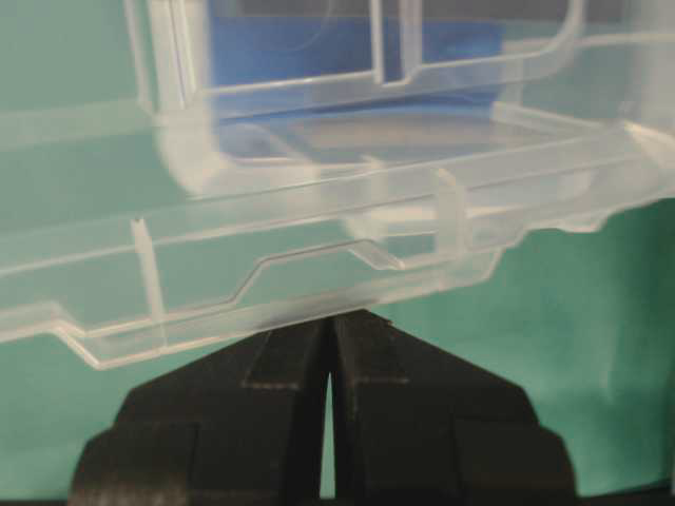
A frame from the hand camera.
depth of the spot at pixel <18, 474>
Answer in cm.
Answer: Looks like 37.8 cm.
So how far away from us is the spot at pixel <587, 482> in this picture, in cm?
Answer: Looks like 46.3 cm.
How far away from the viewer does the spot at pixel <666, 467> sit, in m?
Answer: About 0.474 m.
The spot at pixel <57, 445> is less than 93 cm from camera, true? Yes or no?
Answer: yes
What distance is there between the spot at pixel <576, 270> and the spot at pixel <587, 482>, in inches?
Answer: About 6.0 in, straight-line.
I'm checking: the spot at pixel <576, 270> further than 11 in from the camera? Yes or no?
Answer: yes
